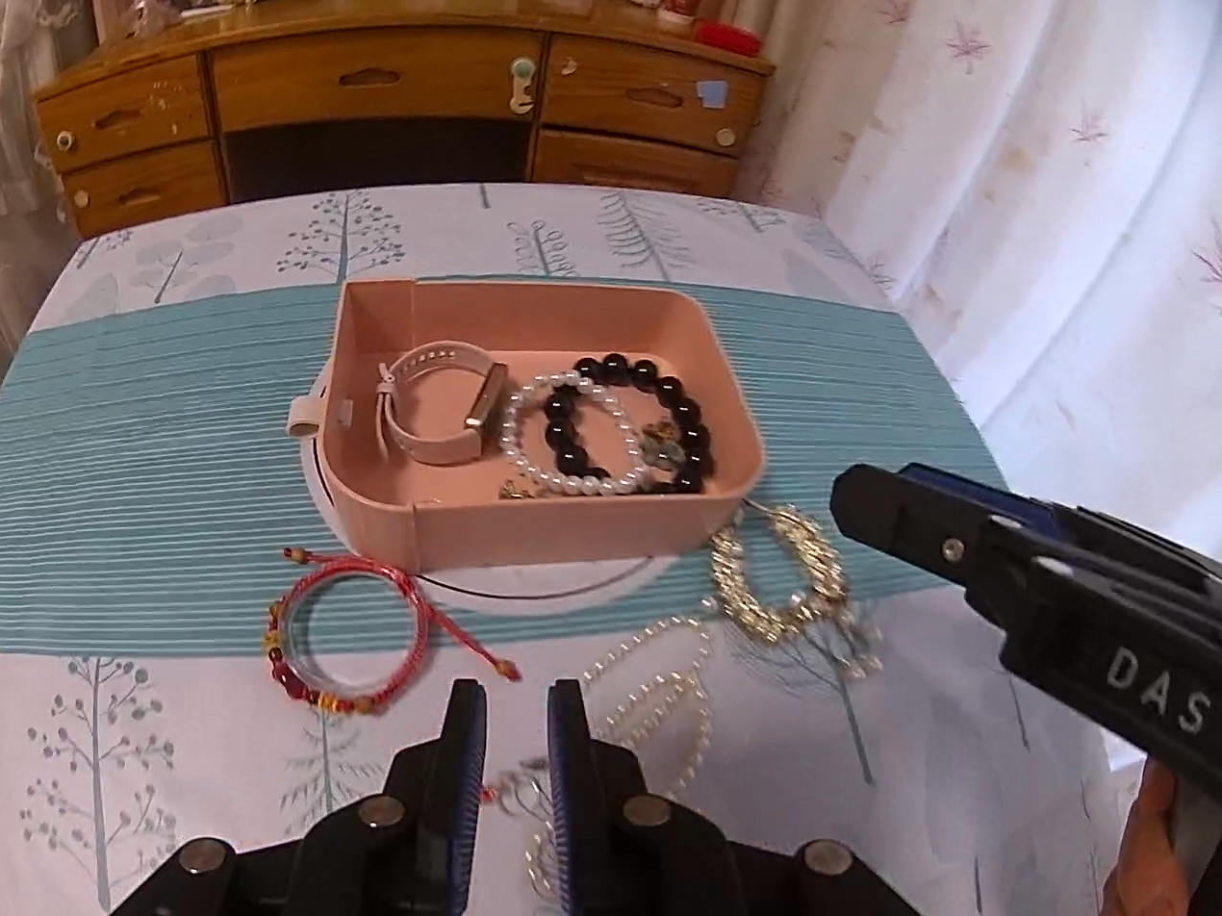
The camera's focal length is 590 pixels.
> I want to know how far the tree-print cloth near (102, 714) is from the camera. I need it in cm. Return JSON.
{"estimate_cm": 18.9}
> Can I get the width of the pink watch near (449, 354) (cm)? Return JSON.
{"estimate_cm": 5.7}
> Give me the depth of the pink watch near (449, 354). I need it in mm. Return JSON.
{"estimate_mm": 284}
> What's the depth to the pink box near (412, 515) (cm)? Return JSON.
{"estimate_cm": 19.8}
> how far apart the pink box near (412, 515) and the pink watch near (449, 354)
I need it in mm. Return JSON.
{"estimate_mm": 120}
